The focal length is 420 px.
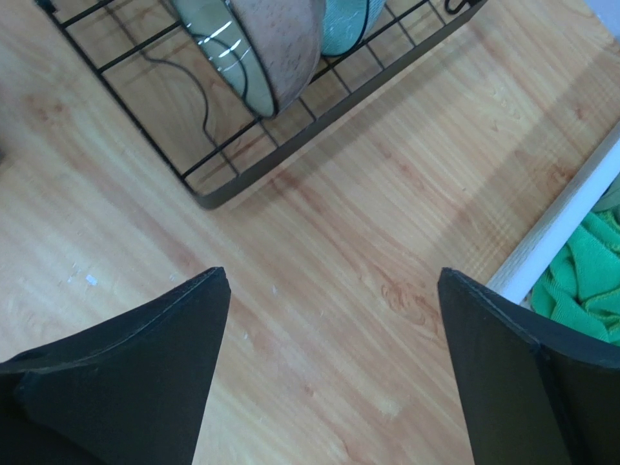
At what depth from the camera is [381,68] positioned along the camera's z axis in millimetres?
347

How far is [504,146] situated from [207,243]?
26.8cm

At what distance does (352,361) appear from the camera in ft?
1.065

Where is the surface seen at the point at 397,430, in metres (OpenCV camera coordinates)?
(0.070, 0.157, 0.326)

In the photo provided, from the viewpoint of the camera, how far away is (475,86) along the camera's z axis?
0.361 meters

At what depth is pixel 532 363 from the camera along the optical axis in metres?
0.076

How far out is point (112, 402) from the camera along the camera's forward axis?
0.248 feet

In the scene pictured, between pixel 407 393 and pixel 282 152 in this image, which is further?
pixel 407 393

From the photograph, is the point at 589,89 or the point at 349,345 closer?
the point at 349,345

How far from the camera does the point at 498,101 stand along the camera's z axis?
364mm

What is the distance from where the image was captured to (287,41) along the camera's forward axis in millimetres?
214

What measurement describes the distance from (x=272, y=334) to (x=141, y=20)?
0.256 metres

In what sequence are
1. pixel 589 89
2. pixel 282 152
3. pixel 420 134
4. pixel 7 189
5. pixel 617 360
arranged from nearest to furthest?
pixel 617 360, pixel 282 152, pixel 7 189, pixel 420 134, pixel 589 89

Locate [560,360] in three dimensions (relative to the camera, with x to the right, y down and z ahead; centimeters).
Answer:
(4.2, 2.1, 6.7)

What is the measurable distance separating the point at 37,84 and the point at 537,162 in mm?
406

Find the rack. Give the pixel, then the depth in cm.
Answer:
[244, 182], 26.2 cm

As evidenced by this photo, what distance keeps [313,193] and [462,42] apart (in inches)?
7.69

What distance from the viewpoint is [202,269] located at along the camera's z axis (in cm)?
31.3
